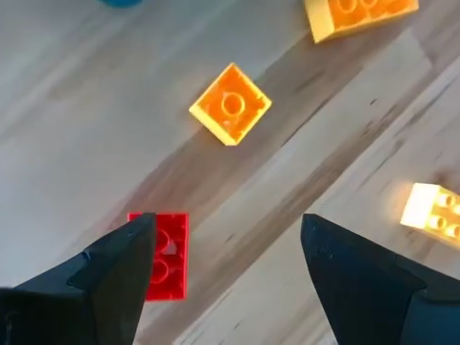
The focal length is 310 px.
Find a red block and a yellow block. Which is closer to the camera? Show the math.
Red block: at (169, 276), depth ~ 16.8 cm
Yellow block: at (439, 214), depth ~ 21.1 cm
Compare the depths: 16.8 < 21.1
Answer: red block
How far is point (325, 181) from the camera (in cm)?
21.3
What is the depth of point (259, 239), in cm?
20.4
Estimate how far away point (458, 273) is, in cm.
24.5
